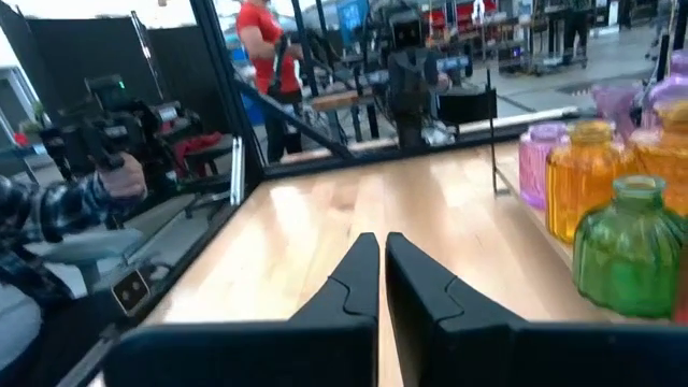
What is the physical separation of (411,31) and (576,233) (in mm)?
419

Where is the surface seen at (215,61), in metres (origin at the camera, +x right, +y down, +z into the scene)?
(-0.272, -0.276, 0.727)

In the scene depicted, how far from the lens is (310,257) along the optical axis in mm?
452

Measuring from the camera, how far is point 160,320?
390 millimetres

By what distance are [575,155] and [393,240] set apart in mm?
251

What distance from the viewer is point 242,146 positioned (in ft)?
2.561

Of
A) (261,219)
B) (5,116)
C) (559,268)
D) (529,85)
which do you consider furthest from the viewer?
(529,85)

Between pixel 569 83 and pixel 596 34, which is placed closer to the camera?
pixel 569 83

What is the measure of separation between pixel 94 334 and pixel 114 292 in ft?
0.175

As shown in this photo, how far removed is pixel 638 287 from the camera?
21.1cm

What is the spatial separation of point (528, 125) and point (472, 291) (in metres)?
0.786

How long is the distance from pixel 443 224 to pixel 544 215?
0.440ft

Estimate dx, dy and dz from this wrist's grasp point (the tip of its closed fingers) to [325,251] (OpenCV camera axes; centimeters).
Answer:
(-3.7, 5.7, 35.0)

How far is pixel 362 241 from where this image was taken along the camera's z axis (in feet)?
0.313

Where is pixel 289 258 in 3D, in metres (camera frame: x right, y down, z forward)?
(-0.073, 0.086, 0.460)

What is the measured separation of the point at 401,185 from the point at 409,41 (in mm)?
237

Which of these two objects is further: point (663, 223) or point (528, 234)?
point (528, 234)

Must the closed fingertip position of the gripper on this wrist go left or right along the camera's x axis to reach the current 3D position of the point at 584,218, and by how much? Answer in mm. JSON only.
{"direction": "right", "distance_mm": 156}

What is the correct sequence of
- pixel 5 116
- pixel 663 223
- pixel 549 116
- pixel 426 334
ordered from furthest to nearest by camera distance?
pixel 5 116
pixel 549 116
pixel 663 223
pixel 426 334

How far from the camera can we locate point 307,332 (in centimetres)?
3.5

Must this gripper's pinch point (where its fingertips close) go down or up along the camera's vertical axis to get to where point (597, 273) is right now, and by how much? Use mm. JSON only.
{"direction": "down", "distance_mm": 34}

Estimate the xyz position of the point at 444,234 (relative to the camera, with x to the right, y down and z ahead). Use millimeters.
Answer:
(124, 52, 436)

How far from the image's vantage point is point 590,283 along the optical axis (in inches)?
9.14

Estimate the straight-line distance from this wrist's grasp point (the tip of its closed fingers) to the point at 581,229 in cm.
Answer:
20.1

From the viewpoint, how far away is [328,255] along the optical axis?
449mm

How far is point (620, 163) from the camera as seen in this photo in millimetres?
263

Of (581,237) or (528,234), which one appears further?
(528,234)
